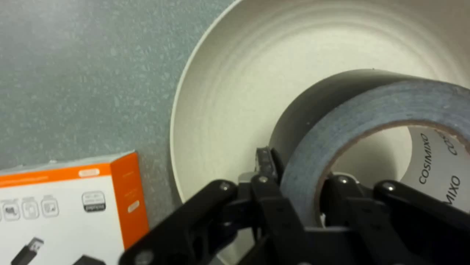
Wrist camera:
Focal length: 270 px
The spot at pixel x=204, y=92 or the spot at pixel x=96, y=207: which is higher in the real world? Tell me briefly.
The one that's higher is the spot at pixel x=96, y=207.
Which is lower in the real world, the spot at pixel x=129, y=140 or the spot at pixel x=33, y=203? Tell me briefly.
The one that's lower is the spot at pixel x=129, y=140.
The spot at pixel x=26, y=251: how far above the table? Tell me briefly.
Relative to the table, the height of the spot at pixel x=26, y=251 is 4.2 cm.
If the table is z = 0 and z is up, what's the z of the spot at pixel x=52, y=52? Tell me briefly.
The spot at pixel x=52, y=52 is 0.0 cm above the table.
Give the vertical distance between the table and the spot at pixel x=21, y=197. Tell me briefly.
Relative to the table, the height of the spot at pixel x=21, y=197 is 4.2 cm.
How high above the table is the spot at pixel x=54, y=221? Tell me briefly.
The spot at pixel x=54, y=221 is 4.2 cm above the table.
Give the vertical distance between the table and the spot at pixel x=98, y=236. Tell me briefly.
The spot at pixel x=98, y=236 is 4.2 cm above the table.
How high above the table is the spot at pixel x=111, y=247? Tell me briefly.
Relative to the table, the height of the spot at pixel x=111, y=247 is 4.2 cm.
